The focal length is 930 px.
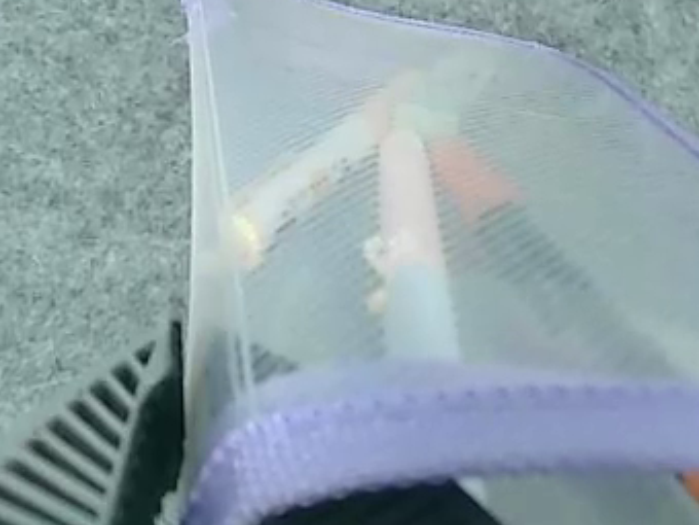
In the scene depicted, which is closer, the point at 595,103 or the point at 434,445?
the point at 434,445

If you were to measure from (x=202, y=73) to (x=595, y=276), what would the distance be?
0.413 feet

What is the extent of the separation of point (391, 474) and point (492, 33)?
0.747 feet

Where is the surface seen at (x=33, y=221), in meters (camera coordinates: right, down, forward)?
(-0.089, -0.011, 0.256)

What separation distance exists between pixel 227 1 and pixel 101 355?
0.363 feet

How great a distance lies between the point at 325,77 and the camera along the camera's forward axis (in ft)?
0.85

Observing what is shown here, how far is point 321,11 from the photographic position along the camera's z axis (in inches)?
10.99

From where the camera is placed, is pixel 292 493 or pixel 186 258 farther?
pixel 186 258

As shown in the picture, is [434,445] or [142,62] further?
[142,62]

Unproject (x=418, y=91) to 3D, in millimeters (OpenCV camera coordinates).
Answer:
(20, -49, 269)

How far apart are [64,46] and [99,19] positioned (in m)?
0.01

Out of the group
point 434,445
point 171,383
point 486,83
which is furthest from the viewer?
point 486,83

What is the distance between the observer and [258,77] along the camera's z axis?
0.841 ft

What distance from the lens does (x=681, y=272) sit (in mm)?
281

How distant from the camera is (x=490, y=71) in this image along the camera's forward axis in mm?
286

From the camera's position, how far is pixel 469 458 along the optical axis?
9.2 centimetres

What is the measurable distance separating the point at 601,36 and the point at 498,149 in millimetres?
65

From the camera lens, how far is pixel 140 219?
0.26 m

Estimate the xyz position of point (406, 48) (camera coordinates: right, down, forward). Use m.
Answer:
(0.017, -0.064, 0.278)

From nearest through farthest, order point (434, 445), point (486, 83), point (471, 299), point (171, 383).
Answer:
point (434, 445), point (171, 383), point (471, 299), point (486, 83)

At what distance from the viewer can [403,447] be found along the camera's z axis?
93 mm

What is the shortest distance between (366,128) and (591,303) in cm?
7.8

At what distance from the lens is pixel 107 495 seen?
0.318ft
